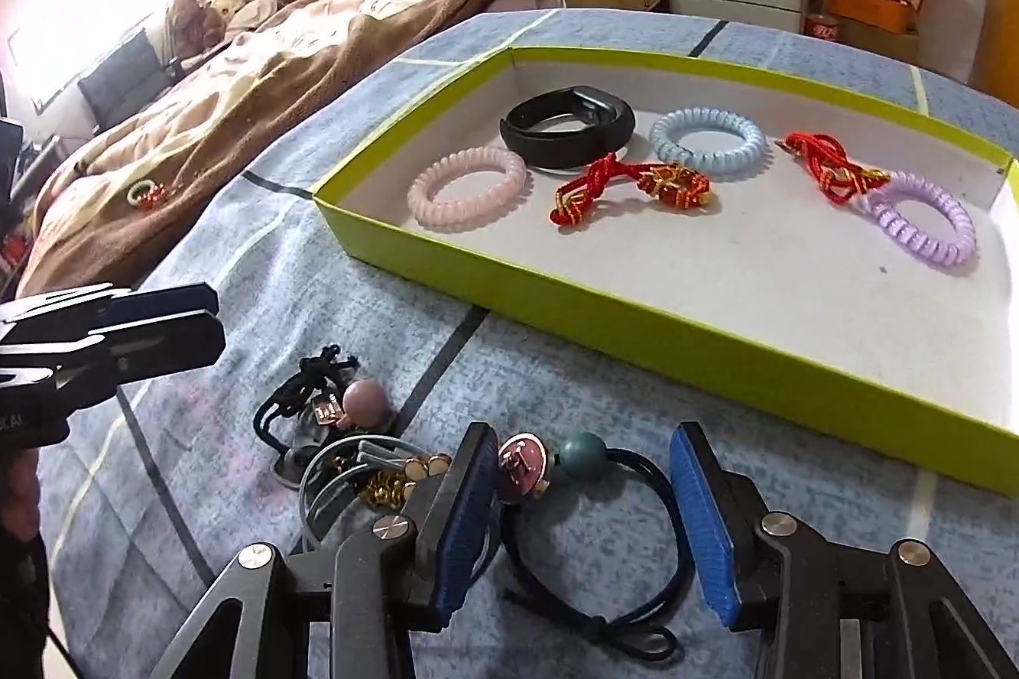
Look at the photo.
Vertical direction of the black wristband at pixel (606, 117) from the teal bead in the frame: up
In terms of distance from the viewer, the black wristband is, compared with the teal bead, farther.
